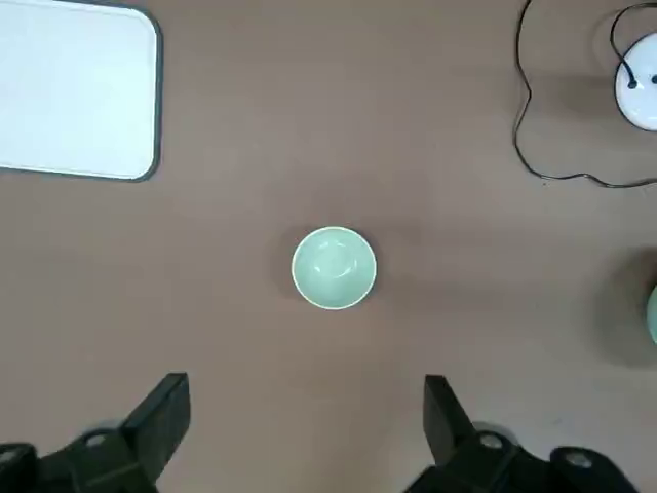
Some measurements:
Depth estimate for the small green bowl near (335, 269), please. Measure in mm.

606 millimetres.

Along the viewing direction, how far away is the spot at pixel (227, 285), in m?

0.626 metres.

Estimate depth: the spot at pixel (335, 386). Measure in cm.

64.9 centimetres.

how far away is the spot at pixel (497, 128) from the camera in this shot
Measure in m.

0.588 metres.

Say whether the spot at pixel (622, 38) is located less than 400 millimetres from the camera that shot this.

Nope.

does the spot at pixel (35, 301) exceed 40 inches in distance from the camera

Nope.

